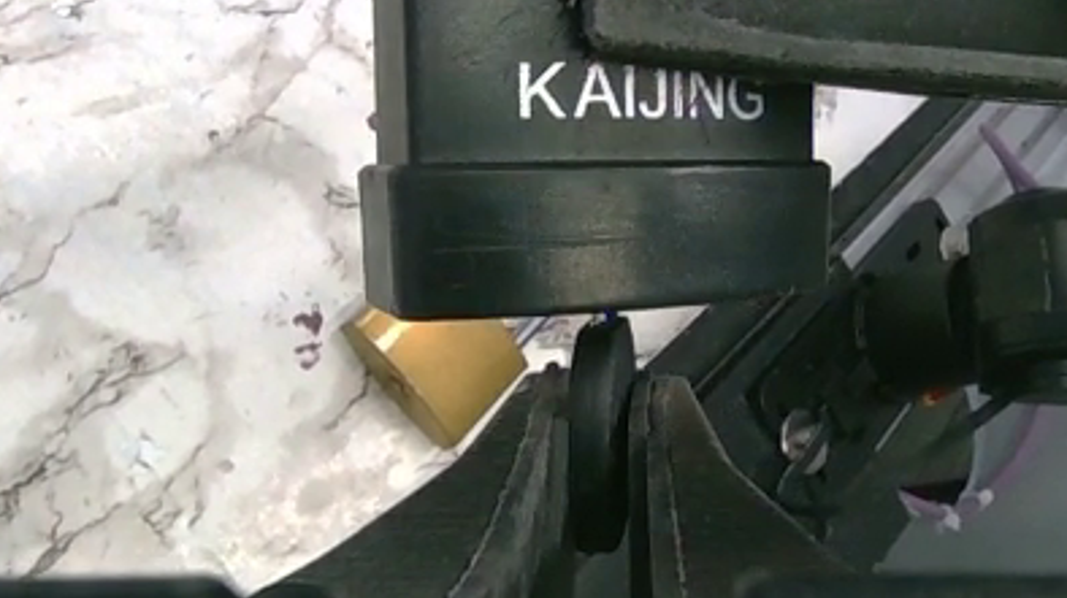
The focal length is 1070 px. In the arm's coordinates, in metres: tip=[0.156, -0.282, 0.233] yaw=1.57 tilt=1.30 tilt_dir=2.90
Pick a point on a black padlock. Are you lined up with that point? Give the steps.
Black padlock: pixel (594, 117)
Where the gripper would land if lowered straight down: (141, 518)
Offset right in the picture ≈ -0.028 m, ignoring height (the point only appears right of the landing spot because of the viewpoint)
Offset up in the picture ≈ 0.022 m
Picture right, in the arm's axes = (cos(yaw), sin(yaw)) = (cos(1.57), sin(1.57)) = (0.001, 1.000)
Picture up, in the arm's axes = (-sin(yaw), cos(yaw)) = (-1.000, 0.001)
Move = offset right × picture right + offset up × picture up = -0.028 × (0.001, 1.000) + 0.022 × (-1.000, 0.001) = (-0.022, -0.028) m
New position = tip + move = (0.156, -0.282) + (-0.022, -0.028) = (0.134, -0.310) m
Distance to move = √((-0.022)² + (-0.028)²) = 0.036 m
Lined up (within 0.02 m)? 0.036 ≥ 0.02, so no
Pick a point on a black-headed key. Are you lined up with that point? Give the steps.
Black-headed key: pixel (597, 428)
Where the gripper would land if lowered straight down: (141, 518)
Offset right in the picture ≈ -0.015 m, ignoring height (the point only appears right of the landing spot because of the viewpoint)
Offset up in the picture ≈ -0.008 m, ignoring height (the point only appears above the landing spot because of the viewpoint)
Picture right, in the arm's axes = (cos(yaw), sin(yaw)) = (cos(1.57), sin(1.57)) = (0.001, 1.000)
Picture up, in the arm's axes = (-sin(yaw), cos(yaw)) = (-1.000, 0.001)
Move = offset right × picture right + offset up × picture up = -0.015 × (0.001, 1.000) + (-0.008) × (-1.000, 0.001) = (0.008, -0.015) m
New position = tip + move = (0.156, -0.282) + (0.008, -0.015) = (0.164, -0.297) m
Distance to move = √(0.008² + (-0.015)²) = 0.017 m
Lined up (within 0.02 m)? 0.017 < 0.02, so yes
